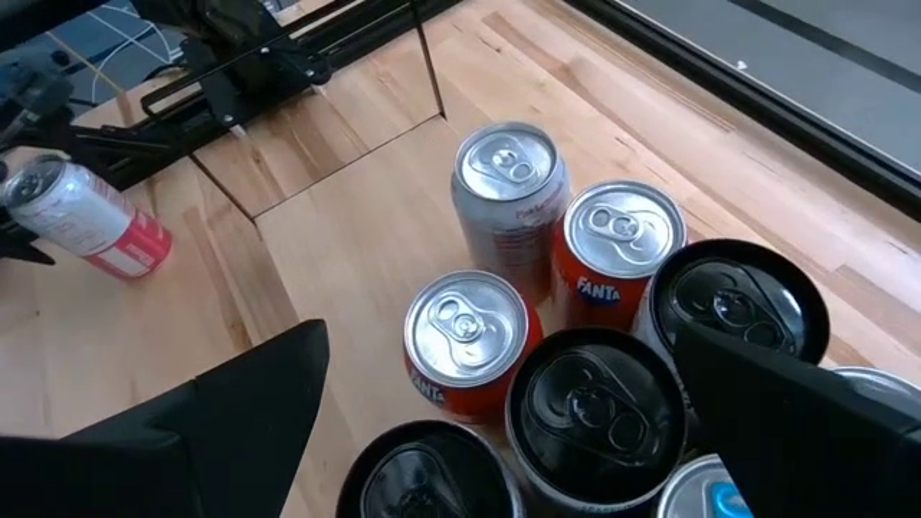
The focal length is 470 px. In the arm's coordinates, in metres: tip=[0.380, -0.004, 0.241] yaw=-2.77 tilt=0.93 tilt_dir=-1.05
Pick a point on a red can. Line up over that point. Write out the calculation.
Red can: pixel (471, 331)
Going straight down, the gripper lands at: (533, 397)
Error right in the picture ≈ -0.026 m
Error up in the picture ≈ 0.038 m
Picture right, in the arm's axes = (cos(yaw), sin(yaw)) = (cos(-2.77), sin(-2.77)) = (-0.932, -0.363)
Picture up, in the arm's axes = (-sin(yaw), cos(yaw)) = (0.363, -0.932)
Move = error right × picture right + error up × picture up = -0.026 × (-0.932, -0.363) + 0.038 × (0.363, -0.932) = (0.038, -0.026) m
Goal = tip + move = (0.380, -0.004) + (0.038, -0.026) = (0.418, -0.030) m
Length of the move = √(0.038² + (-0.026)²) = 0.046 m
Lined up to begin with (within 0.02 m)? 0.046 ≥ 0.02, so no
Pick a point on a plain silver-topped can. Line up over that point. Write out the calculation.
Plain silver-topped can: pixel (701, 495)
Going straight down, the gripper lands at: (533, 397)
Error right in the picture ≈ 0.050 m
Error up in the picture ≈ -0.028 m
Picture right, in the arm's axes = (cos(yaw), sin(yaw)) = (cos(-2.77), sin(-2.77)) = (-0.932, -0.363)
Picture up, in the arm's axes = (-sin(yaw), cos(yaw)) = (0.363, -0.932)
Move = error right × picture right + error up × picture up = 0.050 × (-0.932, -0.363) + (-0.028) × (0.363, -0.932) = (-0.057, 0.008) m
Goal = tip + move = (0.380, -0.004) + (-0.057, 0.008) = (0.323, 0.004) m
Length of the move = √((-0.057)² + 0.008²) = 0.058 m
Lined up to begin with (within 0.02 m)? 0.058 ≥ 0.02, so no
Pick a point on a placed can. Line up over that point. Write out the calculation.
Placed can: pixel (62, 202)
Going straight down, the gripper lands at: (533, 397)
Error right in the picture ≈ -0.370 m
Error up in the picture ≈ 0.194 m
Picture right, in the arm's axes = (cos(yaw), sin(yaw)) = (cos(-2.77), sin(-2.77)) = (-0.932, -0.363)
Picture up, in the arm's axes = (-sin(yaw), cos(yaw)) = (0.363, -0.932)
Move = error right × picture right + error up × picture up = -0.370 × (-0.932, -0.363) + 0.194 × (0.363, -0.932) = (0.415, -0.046) m
Goal = tip + move = (0.380, -0.004) + (0.415, -0.046) = (0.795, -0.050) m
Length of the move = √(0.415² + (-0.046)²) = 0.418 m
Lined up to begin with (within 0.02 m)? 0.418 ≥ 0.02, so no
